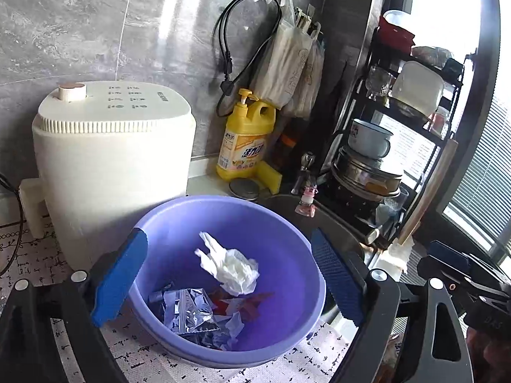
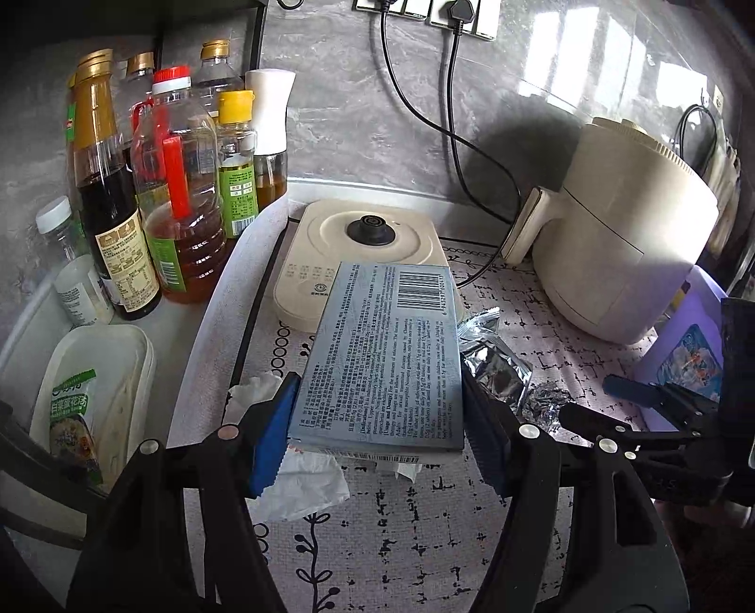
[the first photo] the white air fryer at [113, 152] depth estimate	194 millimetres.
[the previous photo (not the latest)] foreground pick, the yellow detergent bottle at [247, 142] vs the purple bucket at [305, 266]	The purple bucket.
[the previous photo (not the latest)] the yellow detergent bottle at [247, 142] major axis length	230 millimetres.
